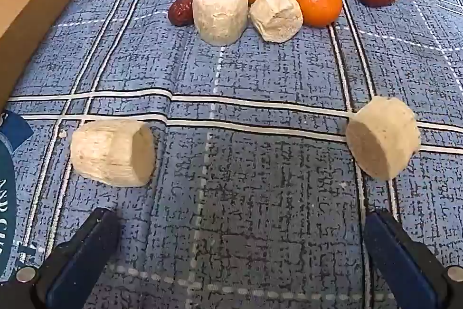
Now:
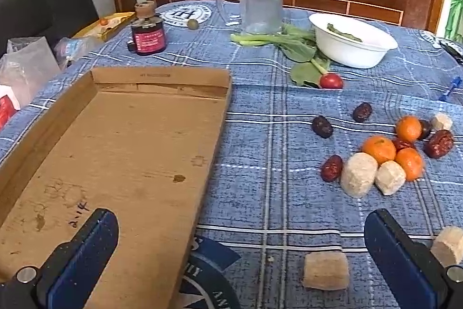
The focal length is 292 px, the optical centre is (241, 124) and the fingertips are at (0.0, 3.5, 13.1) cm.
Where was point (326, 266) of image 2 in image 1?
[95, 141]
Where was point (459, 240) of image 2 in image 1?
[401, 127]
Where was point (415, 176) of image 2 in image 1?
[325, 16]
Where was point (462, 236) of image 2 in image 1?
[409, 121]
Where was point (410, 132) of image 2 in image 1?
out of view
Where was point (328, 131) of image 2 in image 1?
out of view
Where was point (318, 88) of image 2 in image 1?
out of view
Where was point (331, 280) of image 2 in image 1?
[102, 167]
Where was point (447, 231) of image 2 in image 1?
[379, 107]
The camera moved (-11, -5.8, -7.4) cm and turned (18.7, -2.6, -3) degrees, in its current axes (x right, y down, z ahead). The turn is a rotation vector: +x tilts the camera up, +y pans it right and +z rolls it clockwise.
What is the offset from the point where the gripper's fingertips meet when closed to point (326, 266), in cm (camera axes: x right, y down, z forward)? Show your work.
Match in image 1: (95, 141)
Lens distortion: too large to triangulate
Depth by eye ≈ 17.3 cm
Right of the camera ≈ 5.7 cm
Down from the camera ≈ 9.5 cm
From the fingertips = (right, down, depth) − fingertips = (5.7, 9.5, 17.3) − (0.0, 3.5, 13.1) = (5.7, 6.0, 4.2) cm
Would closing now pinch that exact spot? no
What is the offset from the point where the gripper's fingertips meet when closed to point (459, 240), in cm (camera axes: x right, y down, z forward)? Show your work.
Match in image 1: (401, 127)
Lens distortion: too large to triangulate
Depth by eye ≈ 17.0 cm
Right of the camera ≈ 17.2 cm
Down from the camera ≈ 9.1 cm
From the fingertips = (right, down, depth) − fingertips = (17.2, 9.1, 17.0) − (0.0, 3.5, 13.1) = (17.2, 5.6, 3.9) cm
Would closing now pinch that exact spot? no
